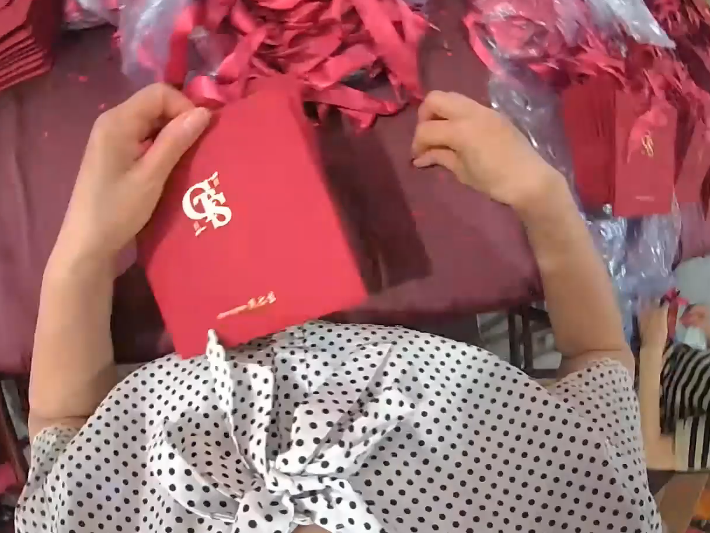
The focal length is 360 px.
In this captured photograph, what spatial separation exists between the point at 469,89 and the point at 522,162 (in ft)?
0.60

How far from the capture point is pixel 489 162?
0.25 metres

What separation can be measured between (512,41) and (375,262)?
0.32 metres

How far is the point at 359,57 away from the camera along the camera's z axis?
27.5cm

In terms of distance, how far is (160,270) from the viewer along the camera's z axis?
0.21 meters

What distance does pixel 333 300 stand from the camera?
204 millimetres

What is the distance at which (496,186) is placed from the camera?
260 mm

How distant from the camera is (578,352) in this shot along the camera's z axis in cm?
28.4

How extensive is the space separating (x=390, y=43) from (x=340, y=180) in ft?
0.44

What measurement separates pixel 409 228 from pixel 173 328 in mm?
216

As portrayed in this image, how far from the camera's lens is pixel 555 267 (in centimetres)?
27.0

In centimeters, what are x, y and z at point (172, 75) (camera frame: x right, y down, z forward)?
(-13.4, -14.3, 21.3)

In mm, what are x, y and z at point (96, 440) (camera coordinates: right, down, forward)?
(-150, 102, 150)

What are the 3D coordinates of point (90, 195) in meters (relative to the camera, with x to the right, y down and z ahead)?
(-0.142, -0.039, 0.151)

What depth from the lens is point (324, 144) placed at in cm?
30.9

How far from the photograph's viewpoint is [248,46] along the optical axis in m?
0.24

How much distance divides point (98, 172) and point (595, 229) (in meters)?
0.49
